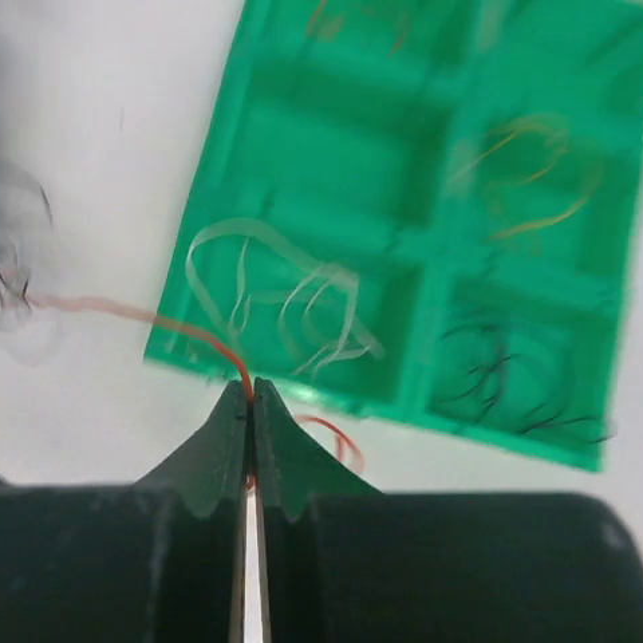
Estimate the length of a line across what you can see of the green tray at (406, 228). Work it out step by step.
Real size ≈ 34.0 cm
Edges: (196, 177), (629, 237)
Apparent size = sqrt((629 - 196)^2 + (237 - 177)^2) = 437 px
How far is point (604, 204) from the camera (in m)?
0.429
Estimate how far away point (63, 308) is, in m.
0.395
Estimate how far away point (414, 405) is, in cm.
33.9
